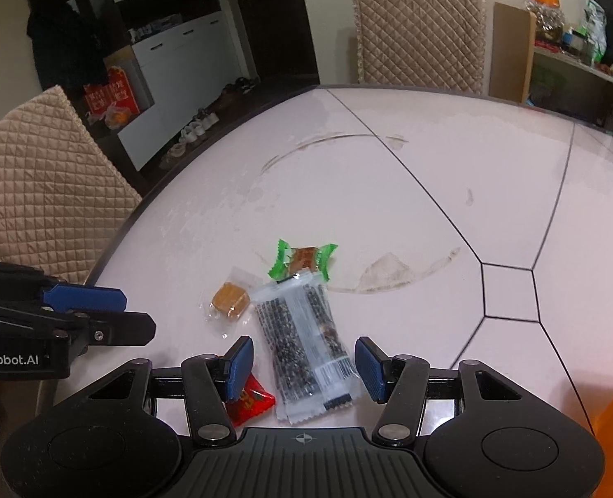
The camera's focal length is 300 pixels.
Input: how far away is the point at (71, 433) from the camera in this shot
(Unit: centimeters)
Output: around 4.2 cm
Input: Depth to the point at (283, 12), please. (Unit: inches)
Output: around 85.7 in
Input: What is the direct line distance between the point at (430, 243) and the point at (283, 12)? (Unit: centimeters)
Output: around 291.4 cm
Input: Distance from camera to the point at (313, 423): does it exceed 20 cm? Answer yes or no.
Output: no
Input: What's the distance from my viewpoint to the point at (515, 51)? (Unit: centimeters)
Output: around 64.0 cm
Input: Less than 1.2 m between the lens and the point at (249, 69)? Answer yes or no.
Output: no
